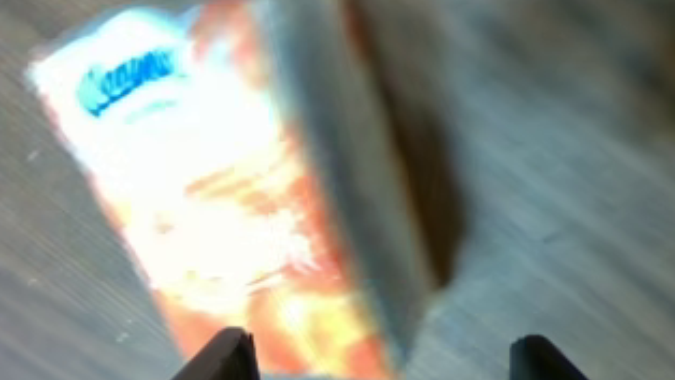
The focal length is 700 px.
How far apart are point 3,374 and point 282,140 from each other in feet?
0.638

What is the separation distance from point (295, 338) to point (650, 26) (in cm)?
7.8

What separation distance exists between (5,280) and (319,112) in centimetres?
15.2

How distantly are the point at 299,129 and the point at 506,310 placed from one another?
2.35 inches

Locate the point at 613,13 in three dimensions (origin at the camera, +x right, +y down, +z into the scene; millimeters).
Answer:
(41, -26, 98)

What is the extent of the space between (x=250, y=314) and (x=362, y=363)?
0.070ft

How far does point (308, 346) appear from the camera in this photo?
0.126 m

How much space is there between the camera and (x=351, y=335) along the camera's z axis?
0.122 metres

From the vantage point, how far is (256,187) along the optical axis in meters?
0.113

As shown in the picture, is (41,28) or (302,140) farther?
(41,28)

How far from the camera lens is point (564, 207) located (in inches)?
4.72

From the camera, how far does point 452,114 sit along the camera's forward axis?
0.395 feet

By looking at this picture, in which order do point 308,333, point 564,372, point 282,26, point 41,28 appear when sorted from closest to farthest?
1. point 564,372
2. point 282,26
3. point 308,333
4. point 41,28

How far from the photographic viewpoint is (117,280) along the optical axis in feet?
0.639

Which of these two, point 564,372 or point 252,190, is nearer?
point 564,372

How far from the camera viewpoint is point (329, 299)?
11.9 centimetres

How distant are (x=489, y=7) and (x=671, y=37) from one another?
28 millimetres

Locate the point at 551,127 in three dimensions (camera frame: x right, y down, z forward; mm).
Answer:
(36, -10, 113)

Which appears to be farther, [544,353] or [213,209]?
[213,209]

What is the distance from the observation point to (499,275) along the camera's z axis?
135mm

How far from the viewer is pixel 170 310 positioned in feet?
0.447

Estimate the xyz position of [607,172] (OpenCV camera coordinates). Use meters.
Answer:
(0.045, -0.003, 0.113)

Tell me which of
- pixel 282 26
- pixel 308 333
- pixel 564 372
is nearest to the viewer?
pixel 564 372
